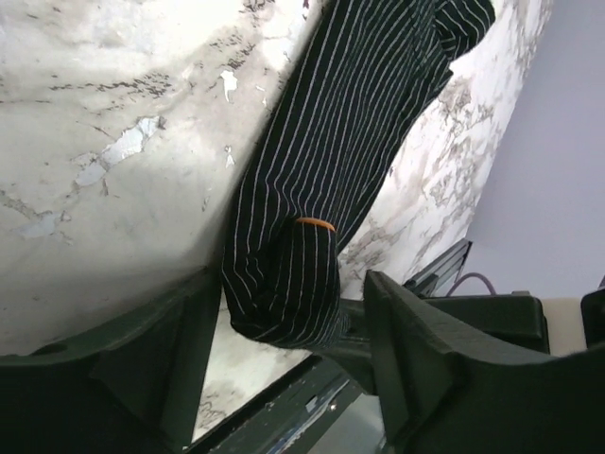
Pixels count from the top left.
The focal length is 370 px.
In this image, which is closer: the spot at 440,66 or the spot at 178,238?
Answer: Going with the spot at 178,238.
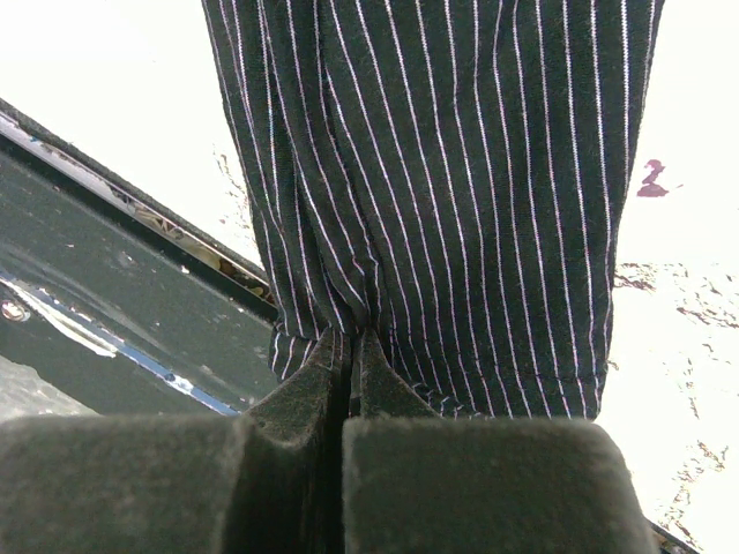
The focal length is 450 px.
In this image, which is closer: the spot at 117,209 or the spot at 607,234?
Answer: Going with the spot at 607,234.
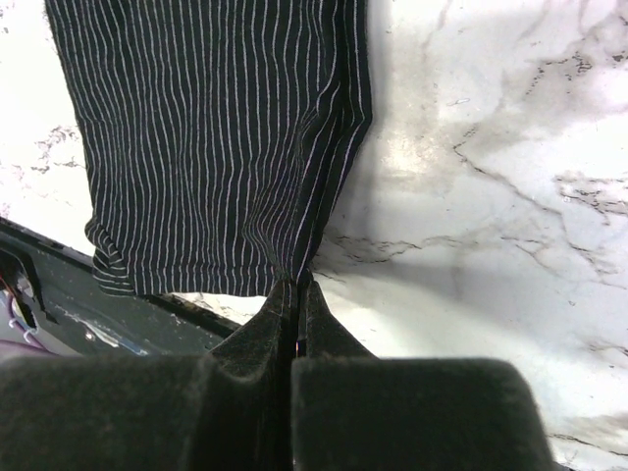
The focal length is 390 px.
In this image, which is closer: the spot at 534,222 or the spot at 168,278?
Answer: Going with the spot at 534,222.
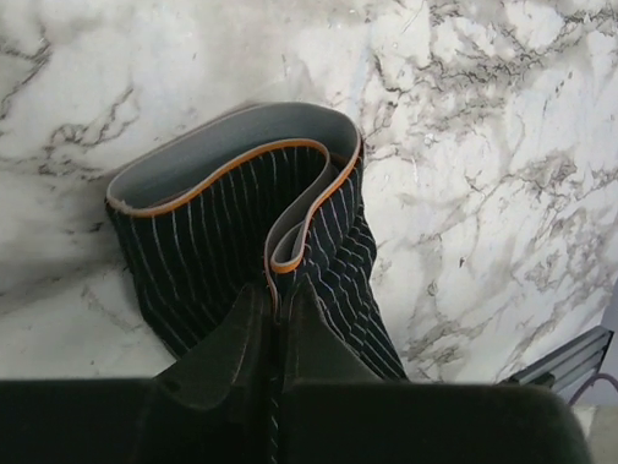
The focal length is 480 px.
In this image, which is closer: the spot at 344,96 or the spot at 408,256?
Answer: Going with the spot at 344,96.
